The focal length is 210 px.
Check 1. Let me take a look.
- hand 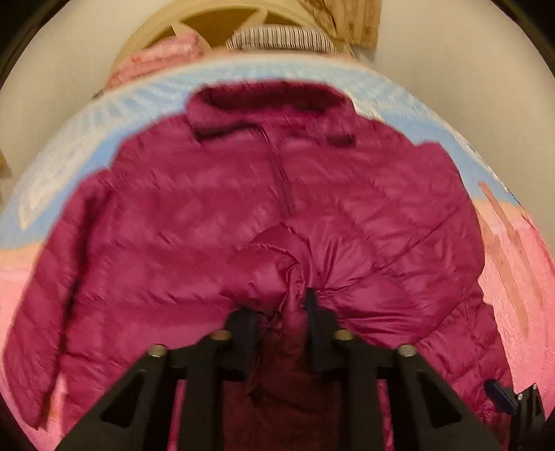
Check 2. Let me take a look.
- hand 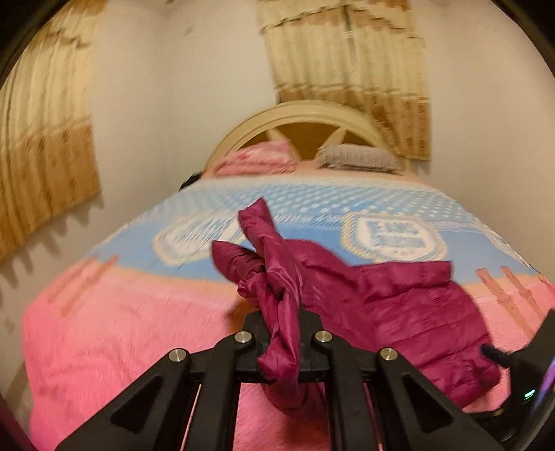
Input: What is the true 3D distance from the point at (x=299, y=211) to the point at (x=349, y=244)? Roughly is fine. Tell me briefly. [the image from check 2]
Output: Close to 255 mm.
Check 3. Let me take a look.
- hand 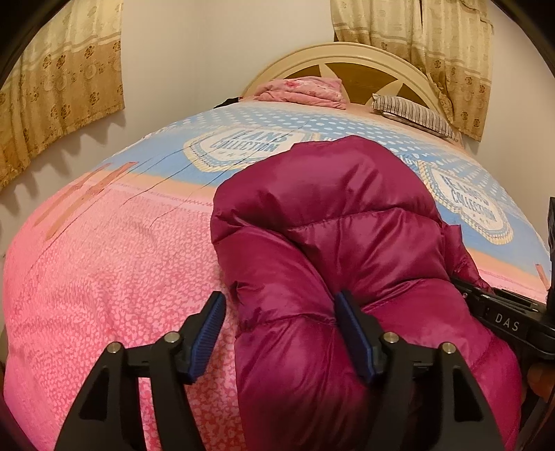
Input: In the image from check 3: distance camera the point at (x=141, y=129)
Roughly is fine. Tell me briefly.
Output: About 1206 mm from the camera.
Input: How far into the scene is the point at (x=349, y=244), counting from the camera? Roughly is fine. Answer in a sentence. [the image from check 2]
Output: It's 518 mm away.
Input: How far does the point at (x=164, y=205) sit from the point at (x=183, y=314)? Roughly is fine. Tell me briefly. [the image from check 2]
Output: About 792 mm, straight-line.
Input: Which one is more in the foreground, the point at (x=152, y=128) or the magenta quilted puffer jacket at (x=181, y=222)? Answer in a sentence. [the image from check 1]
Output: That's the magenta quilted puffer jacket at (x=181, y=222).
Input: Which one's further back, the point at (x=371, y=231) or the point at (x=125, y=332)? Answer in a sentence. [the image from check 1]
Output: The point at (x=371, y=231) lies farther out.
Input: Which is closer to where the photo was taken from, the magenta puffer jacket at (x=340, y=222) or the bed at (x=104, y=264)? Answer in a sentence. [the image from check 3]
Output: That's the magenta puffer jacket.
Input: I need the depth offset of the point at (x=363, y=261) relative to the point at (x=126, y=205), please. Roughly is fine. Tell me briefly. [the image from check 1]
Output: Around -28 mm, I think.
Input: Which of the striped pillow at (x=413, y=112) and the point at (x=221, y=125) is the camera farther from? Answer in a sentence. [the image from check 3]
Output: The striped pillow at (x=413, y=112) is the farther one.
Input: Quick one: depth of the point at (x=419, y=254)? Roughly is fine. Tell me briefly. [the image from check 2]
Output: Around 461 mm.
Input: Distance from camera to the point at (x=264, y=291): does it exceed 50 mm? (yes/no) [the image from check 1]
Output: Yes
